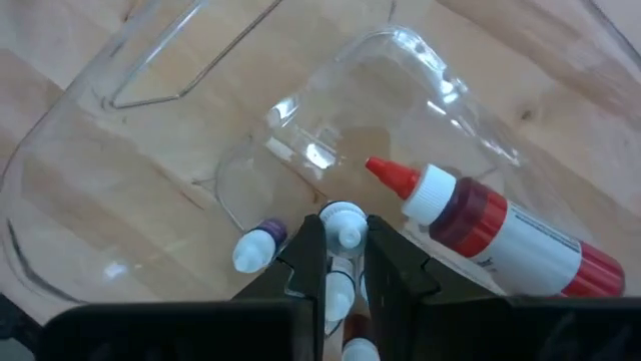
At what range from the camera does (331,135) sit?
0.600 feet

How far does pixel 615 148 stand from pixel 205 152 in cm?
22.1

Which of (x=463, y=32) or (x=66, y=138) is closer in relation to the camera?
(x=463, y=32)

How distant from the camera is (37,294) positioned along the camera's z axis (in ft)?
0.71

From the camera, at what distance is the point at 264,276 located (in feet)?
0.22

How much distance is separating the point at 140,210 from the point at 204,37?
111 millimetres

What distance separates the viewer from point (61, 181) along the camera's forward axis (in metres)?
0.21

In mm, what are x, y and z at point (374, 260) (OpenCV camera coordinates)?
(15, 23, 91)

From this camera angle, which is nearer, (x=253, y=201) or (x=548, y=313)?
(x=548, y=313)

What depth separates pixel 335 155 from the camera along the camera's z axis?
18.4 centimetres

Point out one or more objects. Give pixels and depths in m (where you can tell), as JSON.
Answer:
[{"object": "small white-capped food coloring bottle", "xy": [344, 230], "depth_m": 0.099}, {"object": "clear tray", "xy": [70, 217]}]

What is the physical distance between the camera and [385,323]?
0.08 metres

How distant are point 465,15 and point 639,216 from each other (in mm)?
138

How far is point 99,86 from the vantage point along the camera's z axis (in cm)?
19.7

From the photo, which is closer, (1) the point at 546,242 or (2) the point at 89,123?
(1) the point at 546,242

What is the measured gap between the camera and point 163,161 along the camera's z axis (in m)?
0.20

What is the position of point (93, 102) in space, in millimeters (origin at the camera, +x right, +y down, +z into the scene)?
(-139, -47, 199)

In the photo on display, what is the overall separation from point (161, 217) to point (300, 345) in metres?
0.19
